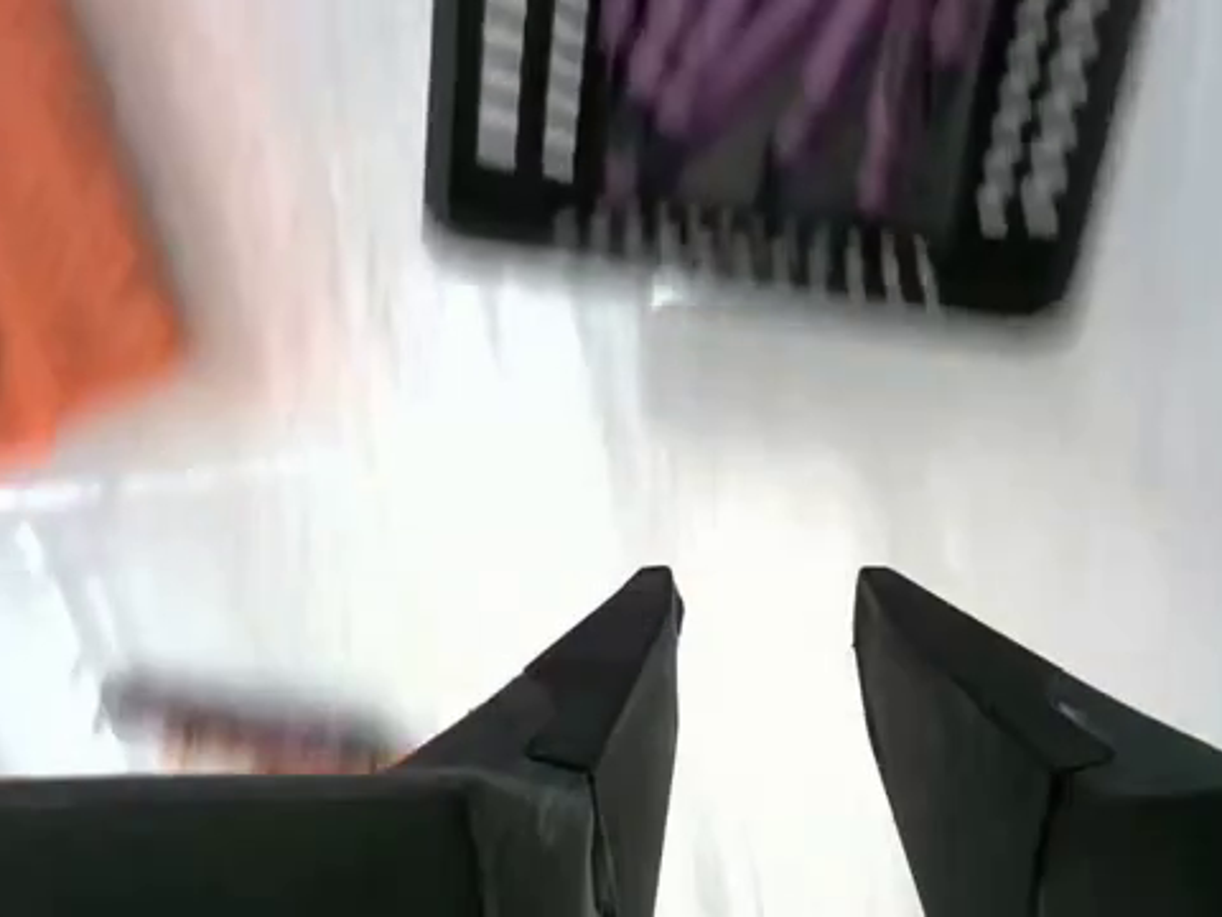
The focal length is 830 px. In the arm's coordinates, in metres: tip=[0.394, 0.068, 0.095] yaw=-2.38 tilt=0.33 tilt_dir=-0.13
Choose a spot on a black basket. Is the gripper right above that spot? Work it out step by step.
Black basket: at (515, 189)
Where the gripper would land: (813, 511)
Offset right in the picture ≈ -0.055 m
Offset up in the picture ≈ 0.067 m
Picture right, in the arm's axes = (cos(yaw), sin(yaw)) = (cos(-2.38), sin(-2.38)) = (-0.724, -0.690)
Picture up, in the arm's axes = (-sin(yaw), cos(yaw)) = (0.690, -0.724)
Move = offset right * picture right + offset up * picture up = -0.055 * (-0.724, -0.690) + 0.067 * (0.690, -0.724) = (0.086, -0.011) m
Target = tip + move = (0.394, 0.068) + (0.086, -0.011) = (0.480, 0.057) m
Length of the move = sqrt(0.086^2 + (-0.011)^2) = 0.087 m
Lined up (within 0.02 m)? 0.087 >= 0.02, so no
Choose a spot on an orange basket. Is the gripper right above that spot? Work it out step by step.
Orange basket: at (24, 322)
Where the gripper would land: (813, 511)
Offset right in the picture ≈ -0.161 m
Offset up in the picture ≈ 0.044 m
Picture right, in the arm's axes = (cos(yaw), sin(yaw)) = (cos(-2.38), sin(-2.38)) = (-0.724, -0.690)
Picture up, in the arm's axes = (-sin(yaw), cos(yaw)) = (0.690, -0.724)
Move = offset right * picture right + offset up * picture up = -0.161 * (-0.724, -0.690) + 0.044 * (0.690, -0.724) = (0.147, 0.079) m
Target = tip + move = (0.394, 0.068) + (0.147, 0.079) = (0.541, 0.147) m
Length of the move = sqrt(0.147^2 + 0.079^2) = 0.167 m
Lined up (within 0.02 m)? 0.167 >= 0.02, so no
